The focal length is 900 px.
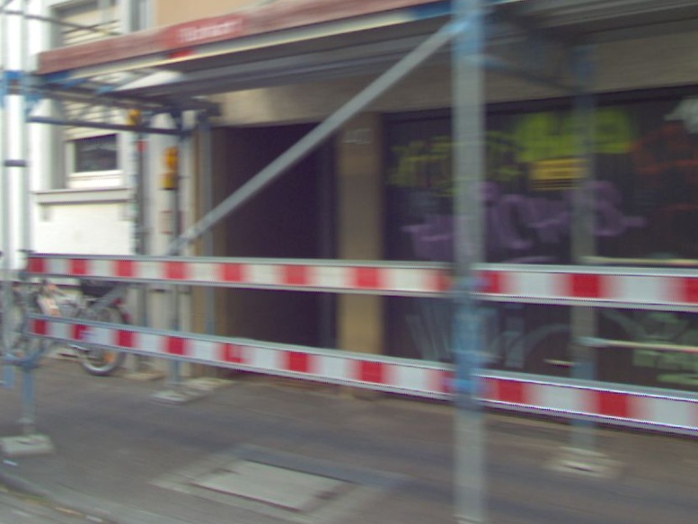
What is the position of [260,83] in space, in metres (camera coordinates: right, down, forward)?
(-0.61, -1.20, 6.16)

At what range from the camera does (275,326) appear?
321 inches

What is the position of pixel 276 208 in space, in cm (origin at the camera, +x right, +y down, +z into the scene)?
(-67, -47, 816)

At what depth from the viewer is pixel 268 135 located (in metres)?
7.99

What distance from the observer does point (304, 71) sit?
578cm

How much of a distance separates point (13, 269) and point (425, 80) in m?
3.13

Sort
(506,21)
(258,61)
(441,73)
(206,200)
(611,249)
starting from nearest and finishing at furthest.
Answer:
(506,21) < (258,61) < (611,249) < (441,73) < (206,200)

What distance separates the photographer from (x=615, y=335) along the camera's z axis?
6.14 metres

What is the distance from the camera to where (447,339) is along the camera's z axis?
6.67m

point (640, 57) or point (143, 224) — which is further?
point (143, 224)

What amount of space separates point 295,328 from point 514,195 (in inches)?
110

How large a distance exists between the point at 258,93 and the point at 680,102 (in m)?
3.10

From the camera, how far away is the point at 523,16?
164 inches

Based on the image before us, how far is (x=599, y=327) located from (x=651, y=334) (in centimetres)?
81

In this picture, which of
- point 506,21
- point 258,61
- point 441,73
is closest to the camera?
point 506,21

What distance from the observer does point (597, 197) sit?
6.01 meters

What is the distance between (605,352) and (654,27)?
212 centimetres

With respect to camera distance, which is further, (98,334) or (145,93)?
(98,334)

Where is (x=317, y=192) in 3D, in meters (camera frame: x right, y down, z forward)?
(-0.32, -0.65, 8.67)

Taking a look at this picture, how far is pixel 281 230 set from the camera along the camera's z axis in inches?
323

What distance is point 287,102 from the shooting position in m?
7.13

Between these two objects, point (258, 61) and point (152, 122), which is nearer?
point (258, 61)

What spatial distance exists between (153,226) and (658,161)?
3.94 metres
